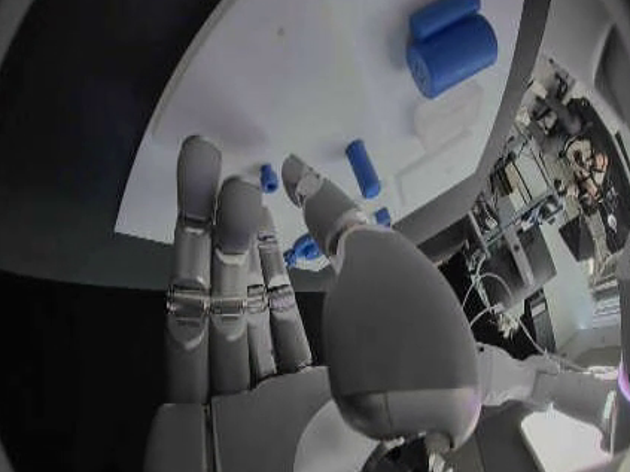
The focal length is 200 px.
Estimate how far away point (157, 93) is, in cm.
7.6
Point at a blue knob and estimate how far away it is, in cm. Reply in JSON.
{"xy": [267, 179], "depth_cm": 14.0}
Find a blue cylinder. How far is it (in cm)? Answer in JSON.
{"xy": [370, 183], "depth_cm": 14.2}
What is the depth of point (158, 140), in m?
0.094
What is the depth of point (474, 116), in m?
0.172
